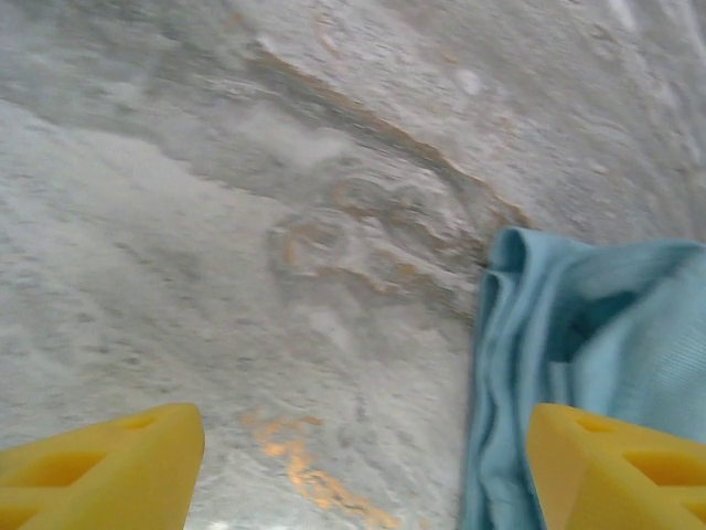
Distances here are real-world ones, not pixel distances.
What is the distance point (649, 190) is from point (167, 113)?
0.754ft

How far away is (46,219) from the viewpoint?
0.115 meters

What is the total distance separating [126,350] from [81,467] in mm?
53

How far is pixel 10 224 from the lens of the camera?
0.111 meters

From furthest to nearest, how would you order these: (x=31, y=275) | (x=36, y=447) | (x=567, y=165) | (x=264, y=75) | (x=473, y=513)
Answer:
(x=567, y=165) → (x=473, y=513) → (x=264, y=75) → (x=31, y=275) → (x=36, y=447)

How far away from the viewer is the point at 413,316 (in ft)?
0.527

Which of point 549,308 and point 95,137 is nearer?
point 95,137

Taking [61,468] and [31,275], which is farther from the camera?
[31,275]

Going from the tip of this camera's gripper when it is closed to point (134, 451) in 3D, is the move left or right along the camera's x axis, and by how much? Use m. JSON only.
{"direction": "left", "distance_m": 0.038}

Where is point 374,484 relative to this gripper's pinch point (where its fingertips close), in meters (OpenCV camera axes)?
(0.004, 0.042, 0.058)

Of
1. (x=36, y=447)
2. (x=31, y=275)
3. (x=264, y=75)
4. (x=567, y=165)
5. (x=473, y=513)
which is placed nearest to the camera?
(x=36, y=447)

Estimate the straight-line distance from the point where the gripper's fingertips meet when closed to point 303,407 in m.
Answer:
0.054

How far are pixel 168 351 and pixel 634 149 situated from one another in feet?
0.770

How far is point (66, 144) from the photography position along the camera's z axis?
0.117m

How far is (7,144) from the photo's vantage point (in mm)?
112

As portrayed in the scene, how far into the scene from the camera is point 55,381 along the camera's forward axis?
4.49 inches

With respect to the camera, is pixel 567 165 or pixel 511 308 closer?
pixel 511 308

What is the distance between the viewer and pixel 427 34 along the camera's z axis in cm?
16.9

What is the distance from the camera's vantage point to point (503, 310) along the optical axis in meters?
0.169

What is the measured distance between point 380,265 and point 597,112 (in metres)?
0.143

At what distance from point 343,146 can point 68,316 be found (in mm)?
99

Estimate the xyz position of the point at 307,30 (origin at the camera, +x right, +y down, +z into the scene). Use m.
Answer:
(-0.018, -0.081, 0.148)

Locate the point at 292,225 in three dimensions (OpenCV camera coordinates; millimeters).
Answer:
(-22, -13, 143)

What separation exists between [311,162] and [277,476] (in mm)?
103

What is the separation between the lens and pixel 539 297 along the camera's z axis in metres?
0.168

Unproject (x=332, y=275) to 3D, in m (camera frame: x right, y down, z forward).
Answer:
(-0.009, 0.003, 0.148)

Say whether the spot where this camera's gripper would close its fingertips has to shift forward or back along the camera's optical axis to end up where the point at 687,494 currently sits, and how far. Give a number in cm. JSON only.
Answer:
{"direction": "back", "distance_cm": 3.4}
